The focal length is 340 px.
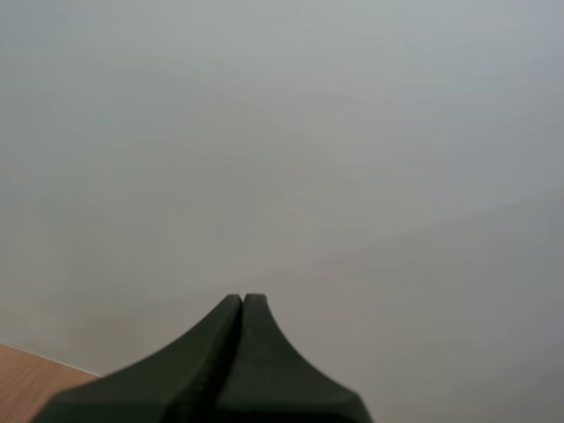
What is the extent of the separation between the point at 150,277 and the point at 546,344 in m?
0.463

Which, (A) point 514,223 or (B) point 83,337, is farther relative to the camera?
(B) point 83,337

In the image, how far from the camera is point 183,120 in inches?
13.12

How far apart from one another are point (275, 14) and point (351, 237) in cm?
21.8

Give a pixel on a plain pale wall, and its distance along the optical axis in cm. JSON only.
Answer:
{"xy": [282, 132], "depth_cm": 32.2}

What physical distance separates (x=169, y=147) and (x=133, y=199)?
0.266ft

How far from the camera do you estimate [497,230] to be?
0.326m

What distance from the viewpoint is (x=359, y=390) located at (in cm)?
44.9

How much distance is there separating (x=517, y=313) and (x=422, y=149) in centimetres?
21.3

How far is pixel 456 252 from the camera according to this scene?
0.343 metres

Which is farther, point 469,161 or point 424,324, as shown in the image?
point 424,324

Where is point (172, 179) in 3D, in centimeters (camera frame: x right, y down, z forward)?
(-11.9, -3.8, 36.3)

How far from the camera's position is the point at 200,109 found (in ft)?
1.068

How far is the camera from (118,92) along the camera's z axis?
0.332 m

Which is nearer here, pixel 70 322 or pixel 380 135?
pixel 380 135

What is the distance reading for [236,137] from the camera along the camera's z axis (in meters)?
0.332

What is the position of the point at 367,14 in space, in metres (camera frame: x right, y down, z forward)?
(0.067, -0.160, 0.270)

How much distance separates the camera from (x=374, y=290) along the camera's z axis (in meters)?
0.379
